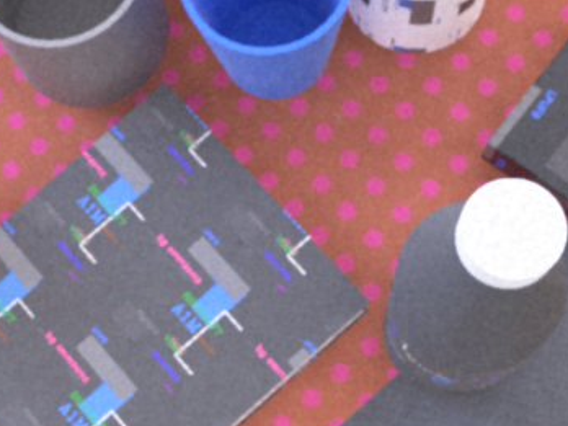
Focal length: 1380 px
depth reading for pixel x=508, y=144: 63.5 centimetres
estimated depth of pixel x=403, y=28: 63.8 centimetres
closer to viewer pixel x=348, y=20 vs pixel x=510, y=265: pixel x=510, y=265
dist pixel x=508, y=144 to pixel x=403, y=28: 7.0 centimetres
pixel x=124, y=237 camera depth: 63.0 centimetres
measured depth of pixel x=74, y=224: 63.2 centimetres
